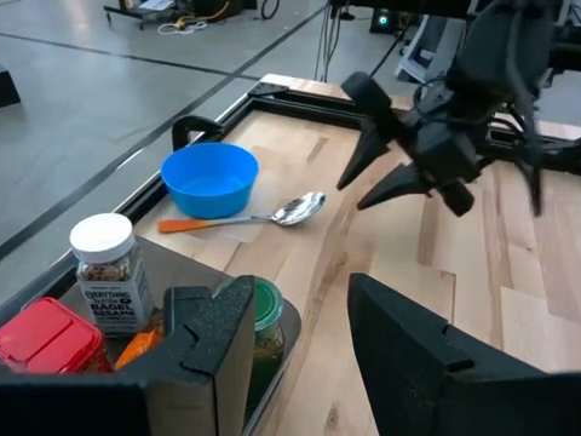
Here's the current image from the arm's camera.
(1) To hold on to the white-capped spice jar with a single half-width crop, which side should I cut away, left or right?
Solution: Right.
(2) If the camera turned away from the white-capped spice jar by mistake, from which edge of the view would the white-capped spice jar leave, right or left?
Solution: Left.
